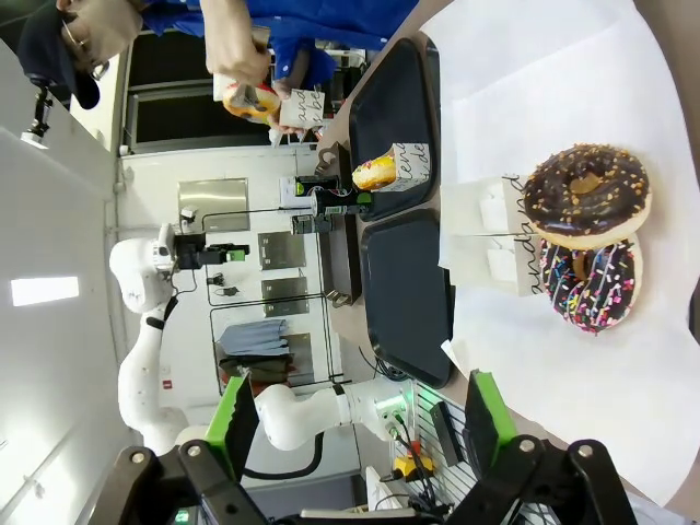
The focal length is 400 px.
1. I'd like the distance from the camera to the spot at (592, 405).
Around 0.272 meters
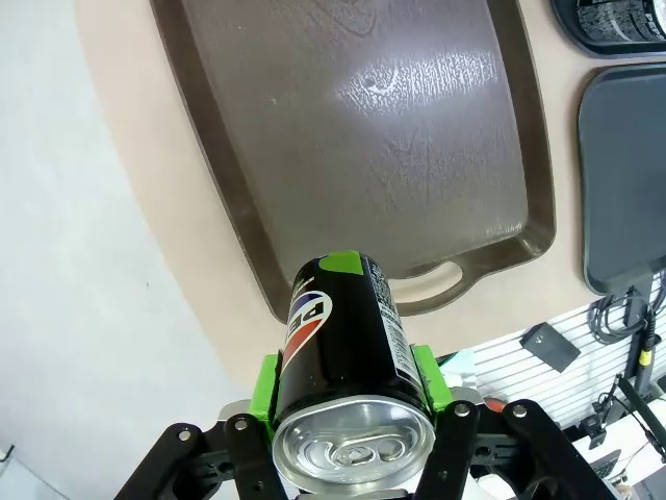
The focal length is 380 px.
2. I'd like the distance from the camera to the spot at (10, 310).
Around 0.924 meters
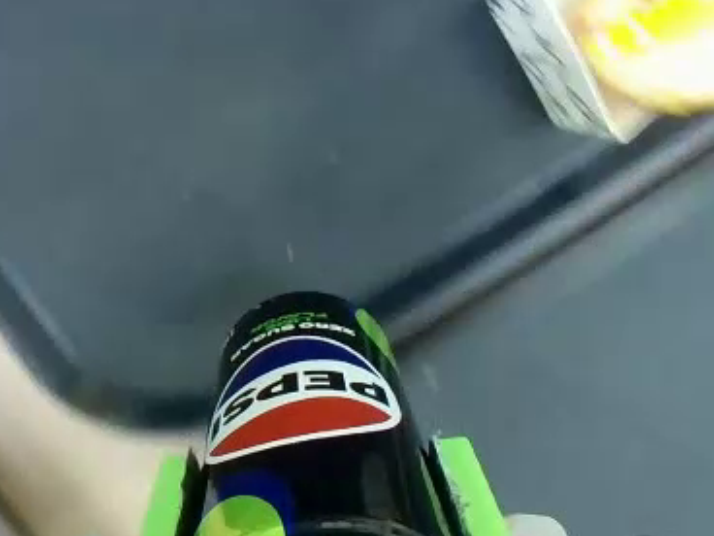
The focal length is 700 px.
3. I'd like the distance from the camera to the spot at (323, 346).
Around 0.157 meters
